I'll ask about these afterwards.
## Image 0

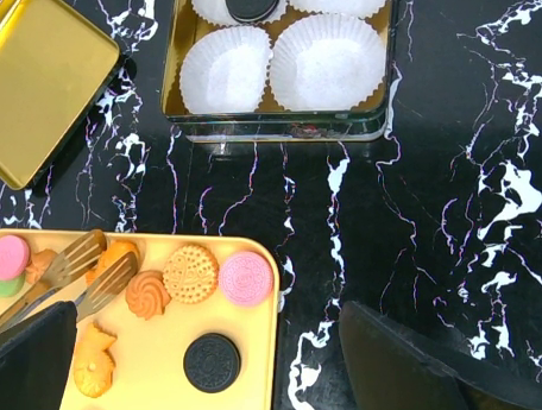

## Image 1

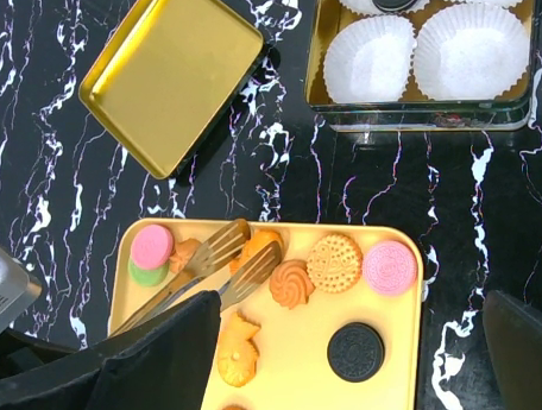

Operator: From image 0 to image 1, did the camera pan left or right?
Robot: left
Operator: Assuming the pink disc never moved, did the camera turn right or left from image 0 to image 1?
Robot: left
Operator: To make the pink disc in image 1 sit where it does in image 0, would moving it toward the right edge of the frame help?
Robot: no
